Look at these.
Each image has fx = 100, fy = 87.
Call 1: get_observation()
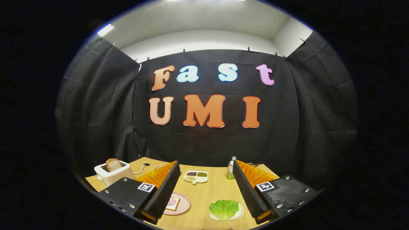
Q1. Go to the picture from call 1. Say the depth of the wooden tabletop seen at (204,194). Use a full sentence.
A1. The wooden tabletop seen at (204,194) appears at a camera distance of 40 cm.

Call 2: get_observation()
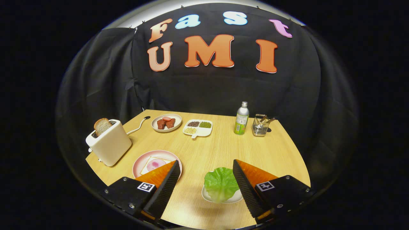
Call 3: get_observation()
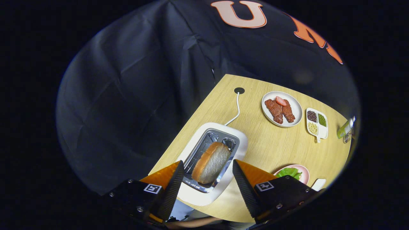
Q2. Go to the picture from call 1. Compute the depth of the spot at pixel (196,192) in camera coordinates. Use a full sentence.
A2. The spot at pixel (196,192) lies at roughly 42 cm from the camera.

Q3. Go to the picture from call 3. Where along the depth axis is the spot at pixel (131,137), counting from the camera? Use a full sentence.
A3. The distance between the lens and the spot at pixel (131,137) is 59 cm.

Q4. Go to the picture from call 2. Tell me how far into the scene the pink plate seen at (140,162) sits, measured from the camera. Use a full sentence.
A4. The camera is separated from the pink plate seen at (140,162) by 32 cm.

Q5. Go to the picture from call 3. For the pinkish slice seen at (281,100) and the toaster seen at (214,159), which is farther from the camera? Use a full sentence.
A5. Between the pinkish slice seen at (281,100) and the toaster seen at (214,159), the object deeper in the scene is the pinkish slice.

